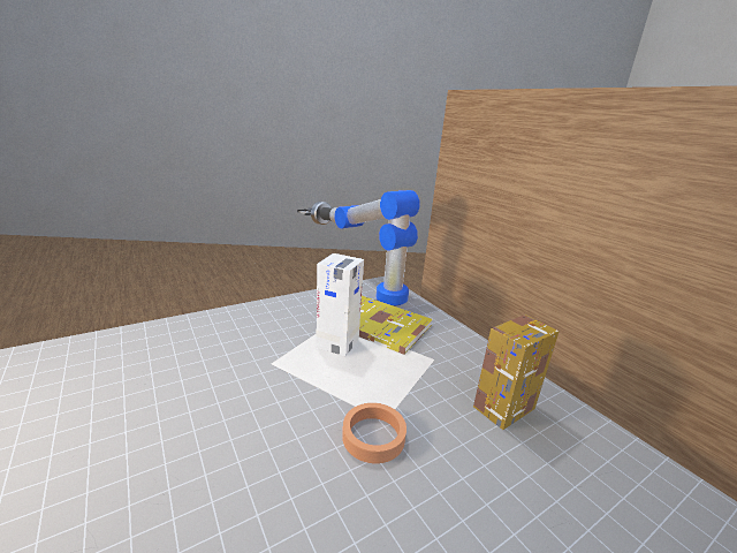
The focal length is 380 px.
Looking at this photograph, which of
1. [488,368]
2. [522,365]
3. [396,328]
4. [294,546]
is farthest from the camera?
[396,328]

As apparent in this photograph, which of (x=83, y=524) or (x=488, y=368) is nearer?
(x=83, y=524)

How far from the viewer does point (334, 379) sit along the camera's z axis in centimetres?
69.9

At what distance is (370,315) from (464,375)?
0.264 m

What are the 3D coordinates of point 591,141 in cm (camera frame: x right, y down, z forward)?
(44.6, -27.1, 75.1)

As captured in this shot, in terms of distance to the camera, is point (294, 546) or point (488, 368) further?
point (488, 368)

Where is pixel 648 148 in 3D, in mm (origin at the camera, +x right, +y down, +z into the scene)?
(501, -230, 671)

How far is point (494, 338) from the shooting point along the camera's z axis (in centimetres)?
59.1

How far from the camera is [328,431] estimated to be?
23.04 inches

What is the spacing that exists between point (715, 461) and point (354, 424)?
643 mm

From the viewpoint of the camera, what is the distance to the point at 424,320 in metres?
0.888

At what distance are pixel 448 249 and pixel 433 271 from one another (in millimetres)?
105

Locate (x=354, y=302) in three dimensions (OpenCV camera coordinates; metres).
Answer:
(-0.029, 0.052, 0.746)

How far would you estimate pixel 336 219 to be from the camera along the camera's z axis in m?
1.180

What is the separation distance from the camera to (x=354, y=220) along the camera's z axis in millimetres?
1117

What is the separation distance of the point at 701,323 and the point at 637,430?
262mm

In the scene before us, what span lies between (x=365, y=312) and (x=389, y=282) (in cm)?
12.0

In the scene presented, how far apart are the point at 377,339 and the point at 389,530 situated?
15.67 inches

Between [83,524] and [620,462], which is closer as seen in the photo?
[83,524]

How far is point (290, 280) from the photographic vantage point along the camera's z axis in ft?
9.444

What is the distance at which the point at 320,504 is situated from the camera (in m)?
0.476

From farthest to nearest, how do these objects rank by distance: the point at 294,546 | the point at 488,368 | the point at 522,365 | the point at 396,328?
the point at 396,328
the point at 488,368
the point at 522,365
the point at 294,546

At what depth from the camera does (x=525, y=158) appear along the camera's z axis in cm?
87.9
